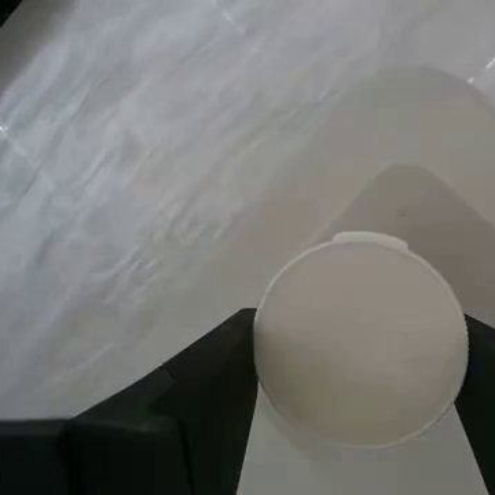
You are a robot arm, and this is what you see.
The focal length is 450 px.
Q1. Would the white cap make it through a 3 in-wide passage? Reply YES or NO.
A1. YES

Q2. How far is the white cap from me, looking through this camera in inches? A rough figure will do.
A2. approx. 4 in

